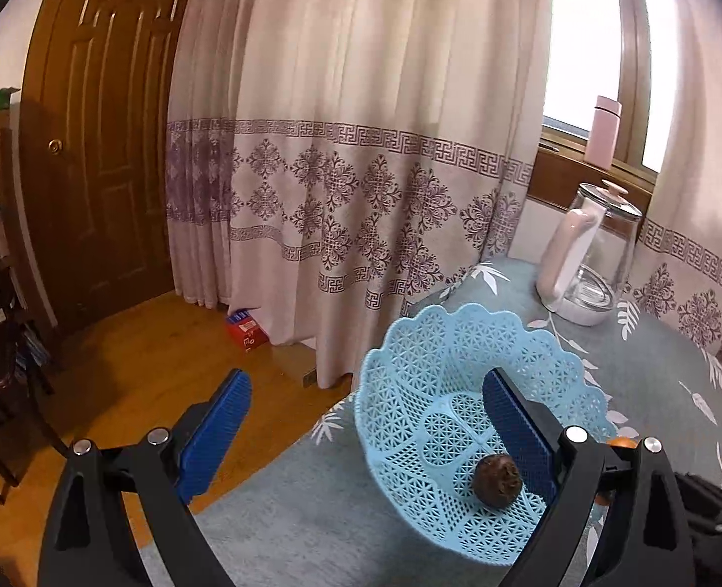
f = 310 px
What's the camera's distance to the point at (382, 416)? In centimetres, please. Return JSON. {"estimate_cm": 19.4}
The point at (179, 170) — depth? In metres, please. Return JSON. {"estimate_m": 1.057}
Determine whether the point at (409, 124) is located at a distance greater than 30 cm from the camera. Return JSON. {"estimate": true}
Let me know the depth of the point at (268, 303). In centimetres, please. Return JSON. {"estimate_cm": 120.4}
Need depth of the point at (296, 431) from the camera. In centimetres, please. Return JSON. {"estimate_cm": 95.8}
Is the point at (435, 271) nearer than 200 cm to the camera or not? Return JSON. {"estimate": true}
